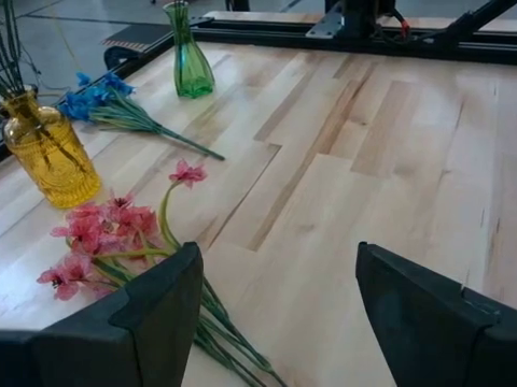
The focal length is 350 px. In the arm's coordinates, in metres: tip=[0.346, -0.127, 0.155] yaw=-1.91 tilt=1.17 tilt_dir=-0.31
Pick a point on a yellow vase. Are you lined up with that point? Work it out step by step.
Yellow vase: at (39, 135)
Going straight down, the gripper lands: below the picture
Gap right in the picture ≈ -0.230 m
Gap up in the picture ≈ 0.231 m
Picture right, in the arm's axes = (cos(yaw), sin(yaw)) = (cos(-1.91), sin(-1.91)) = (-0.333, -0.943)
Picture up, in the arm's axes = (-sin(yaw), cos(yaw)) = (0.943, -0.333)
Move = gap right × picture right + gap up × picture up = -0.230 × (-0.333, -0.943) + 0.231 × (0.943, -0.333) = (0.294, 0.140) m
Goal = tip + move = (0.346, -0.127) + (0.294, 0.140) = (0.640, 0.013) m
Distance to move = √(0.294² + 0.140²) = 0.326 m
Lined up (within 0.02 m)? 0.326 ≥ 0.02, so no
